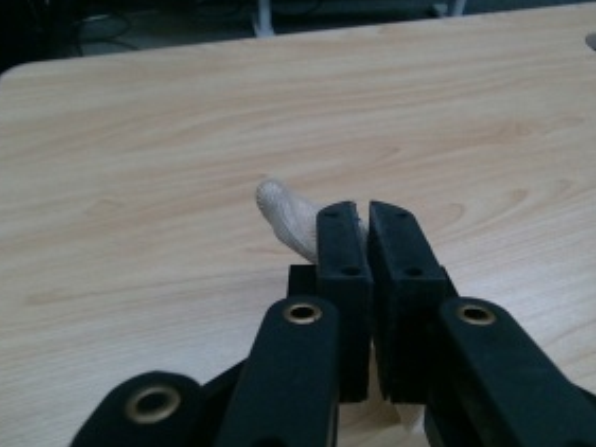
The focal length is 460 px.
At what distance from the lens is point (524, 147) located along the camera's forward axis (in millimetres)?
334

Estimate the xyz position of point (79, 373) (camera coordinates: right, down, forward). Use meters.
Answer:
(-0.103, 0.071, 0.221)

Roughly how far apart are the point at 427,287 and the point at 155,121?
30.5cm

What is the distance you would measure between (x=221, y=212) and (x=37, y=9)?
1465 mm

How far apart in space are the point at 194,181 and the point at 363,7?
1797 mm

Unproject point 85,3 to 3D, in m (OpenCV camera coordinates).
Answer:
(-0.741, -0.773, 1.617)

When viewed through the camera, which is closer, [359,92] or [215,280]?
[215,280]

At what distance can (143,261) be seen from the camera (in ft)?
0.861

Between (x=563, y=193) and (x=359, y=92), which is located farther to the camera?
(x=359, y=92)

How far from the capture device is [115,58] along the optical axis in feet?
1.281

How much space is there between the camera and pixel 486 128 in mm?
347

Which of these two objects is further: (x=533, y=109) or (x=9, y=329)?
(x=533, y=109)

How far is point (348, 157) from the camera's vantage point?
0.322 metres

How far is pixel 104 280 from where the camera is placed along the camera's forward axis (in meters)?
0.254

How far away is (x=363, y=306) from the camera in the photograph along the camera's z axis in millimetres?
78

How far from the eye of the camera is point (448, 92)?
1.236 feet

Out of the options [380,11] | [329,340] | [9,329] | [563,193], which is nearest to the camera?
[329,340]

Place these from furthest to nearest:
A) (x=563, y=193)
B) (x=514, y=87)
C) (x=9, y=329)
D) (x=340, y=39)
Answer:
(x=340, y=39) > (x=514, y=87) > (x=563, y=193) > (x=9, y=329)

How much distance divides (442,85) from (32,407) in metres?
0.356

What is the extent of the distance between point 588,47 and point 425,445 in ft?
1.383

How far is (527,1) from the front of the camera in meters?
1.972

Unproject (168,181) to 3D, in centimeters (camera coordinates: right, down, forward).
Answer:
(-8.4, -2.8, 30.2)

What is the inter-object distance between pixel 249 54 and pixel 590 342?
0.332 m
